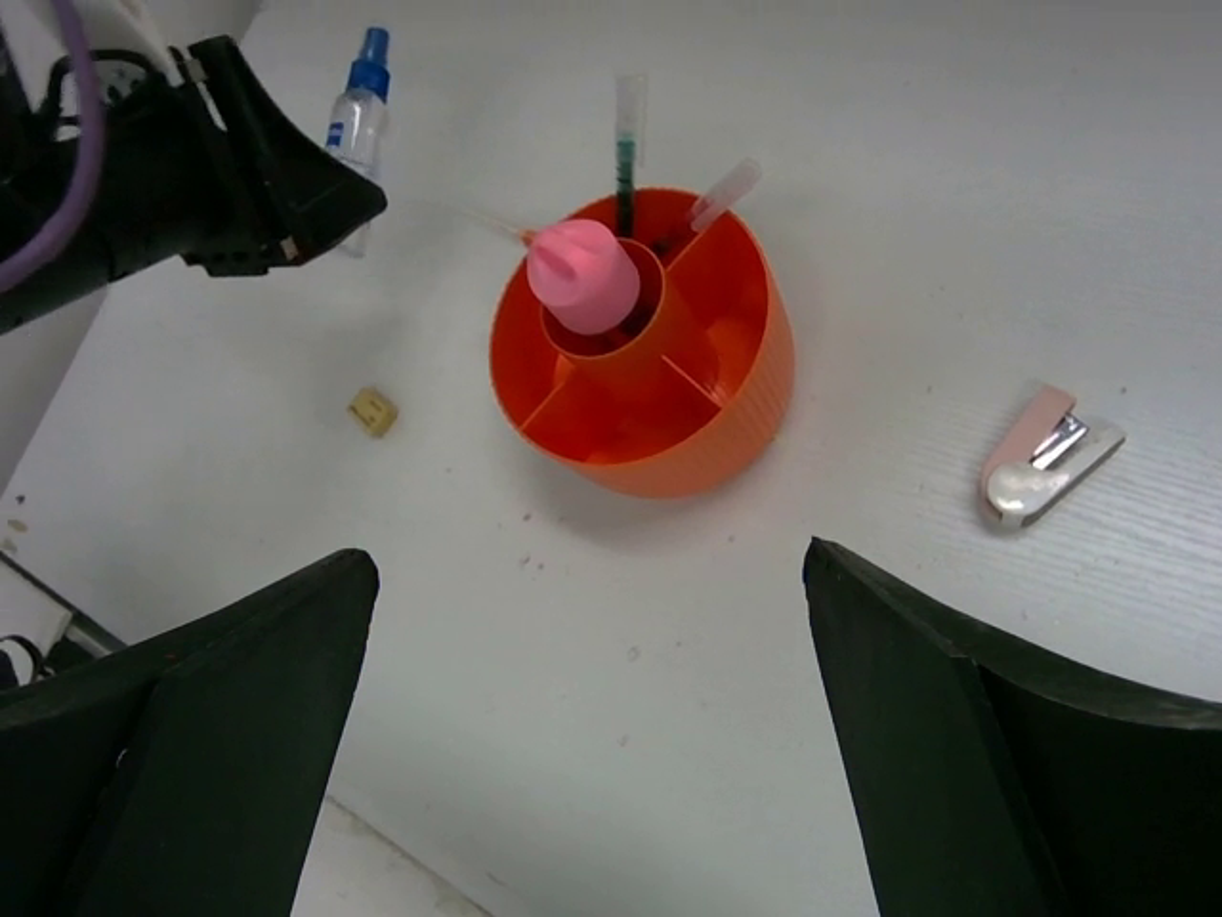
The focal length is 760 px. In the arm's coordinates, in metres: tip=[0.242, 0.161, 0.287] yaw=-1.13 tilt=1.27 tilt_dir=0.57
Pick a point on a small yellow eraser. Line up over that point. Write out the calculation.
Small yellow eraser: at (371, 405)
Going straight down, the gripper lands at: (807, 676)
Error right in the image ≈ -0.276 m
Error up in the image ≈ 0.192 m
Image right, in the arm's axes = (cos(yaw), sin(yaw)) = (cos(-1.13), sin(-1.13)) = (0.427, -0.904)
Image up, in the arm's axes = (-sin(yaw), cos(yaw)) = (0.904, 0.427)
Move = error right × image right + error up × image up = -0.276 × (0.427, -0.904) + 0.192 × (0.904, 0.427) = (0.056, 0.331) m
Goal = tip + move = (0.242, 0.161) + (0.056, 0.331) = (0.298, 0.492) m
Length of the move = √(0.056² + 0.331²) = 0.336 m
Lined up already (within 0.02 m)? 0.336 ≥ 0.02, so no
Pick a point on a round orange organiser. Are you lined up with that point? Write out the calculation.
Round orange organiser: at (663, 409)
Going straight down, the gripper lands at: (807, 676)
Error right in the image ≈ -0.052 m
Error up in the image ≈ 0.132 m
Image right, in the arm's axes = (cos(yaw), sin(yaw)) = (cos(-1.13), sin(-1.13)) = (0.427, -0.904)
Image up, in the arm's axes = (-sin(yaw), cos(yaw)) = (0.904, 0.427)
Move = error right × image right + error up × image up = -0.052 × (0.427, -0.904) + 0.132 × (0.904, 0.427) = (0.097, 0.103) m
Goal = tip + move = (0.242, 0.161) + (0.097, 0.103) = (0.339, 0.264) m
Length of the move = √(0.097² + 0.103²) = 0.141 m
Lined up (within 0.02 m)? 0.141 ≥ 0.02, so no
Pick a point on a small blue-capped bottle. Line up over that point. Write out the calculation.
Small blue-capped bottle: at (358, 115)
Going straight down, the gripper lands at: (807, 676)
Error right in the image ≈ -0.188 m
Error up in the image ≈ 0.292 m
Image right, in the arm's axes = (cos(yaw), sin(yaw)) = (cos(-1.13), sin(-1.13)) = (0.427, -0.904)
Image up, in the arm's axes = (-sin(yaw), cos(yaw)) = (0.904, 0.427)
Move = error right × image right + error up × image up = -0.188 × (0.427, -0.904) + 0.292 × (0.904, 0.427) = (0.184, 0.295) m
Goal = tip + move = (0.242, 0.161) + (0.184, 0.295) = (0.426, 0.456) m
Length of the move = √(0.184² + 0.295²) = 0.348 m
Lined up already (within 0.02 m)? 0.348 ≥ 0.02, so no
